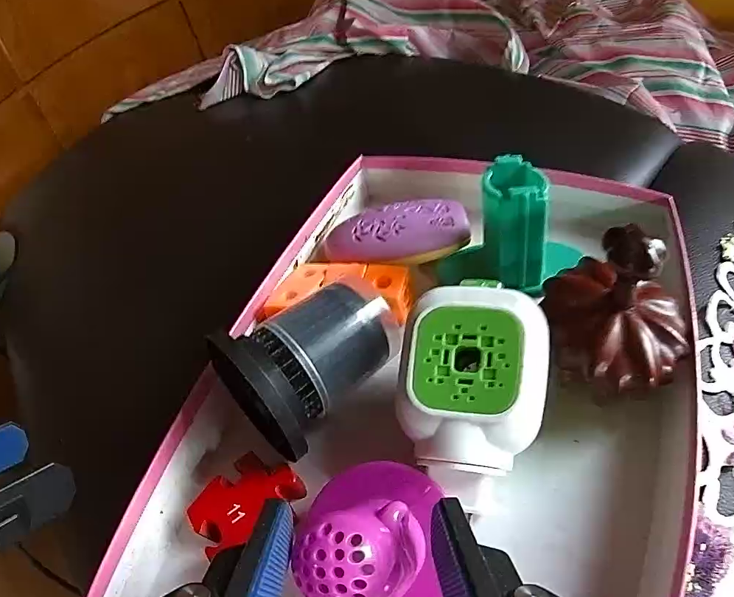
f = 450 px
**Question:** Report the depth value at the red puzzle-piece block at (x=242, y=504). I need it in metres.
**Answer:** Around 0.150 metres.

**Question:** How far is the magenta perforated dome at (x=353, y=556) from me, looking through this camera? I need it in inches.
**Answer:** Estimated at 4.1 inches.

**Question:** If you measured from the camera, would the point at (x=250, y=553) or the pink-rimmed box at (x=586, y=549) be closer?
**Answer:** The point at (x=250, y=553).

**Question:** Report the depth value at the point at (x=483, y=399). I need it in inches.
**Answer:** About 5.3 inches.

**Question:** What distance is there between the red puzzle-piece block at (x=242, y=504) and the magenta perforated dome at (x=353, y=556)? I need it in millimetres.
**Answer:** About 63 millimetres, straight-line.

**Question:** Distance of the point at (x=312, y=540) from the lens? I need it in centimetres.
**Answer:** I'd say 10.8 centimetres.

